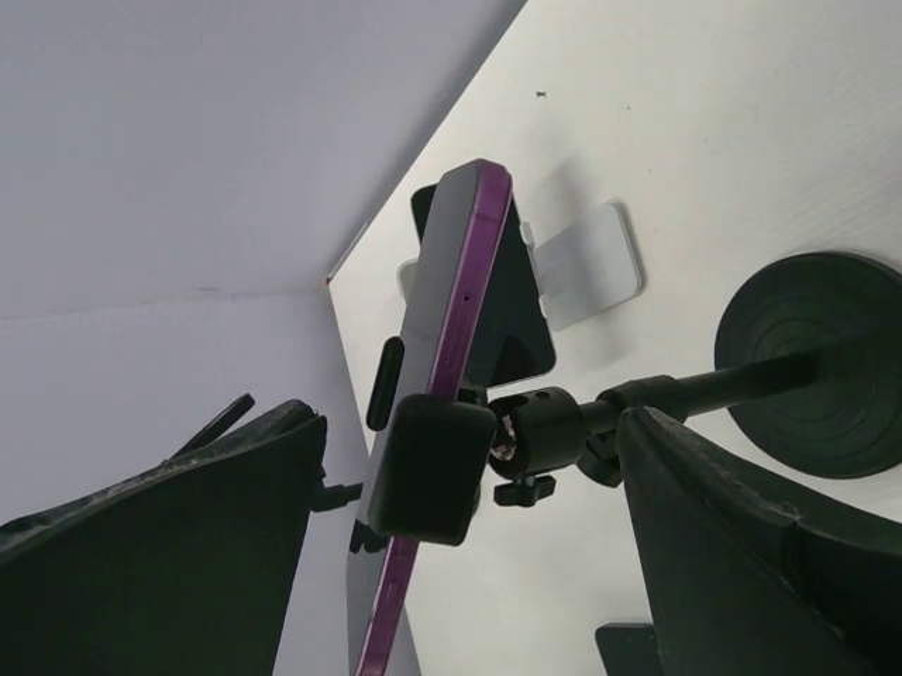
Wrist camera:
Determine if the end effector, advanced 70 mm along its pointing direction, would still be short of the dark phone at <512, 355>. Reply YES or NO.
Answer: YES.
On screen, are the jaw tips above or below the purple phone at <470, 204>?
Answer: Below.
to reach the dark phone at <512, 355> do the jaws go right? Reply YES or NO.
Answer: YES.
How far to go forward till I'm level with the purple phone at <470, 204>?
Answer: 36 mm.
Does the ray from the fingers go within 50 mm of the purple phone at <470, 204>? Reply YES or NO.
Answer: YES.
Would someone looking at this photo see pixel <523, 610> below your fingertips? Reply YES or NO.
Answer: YES.
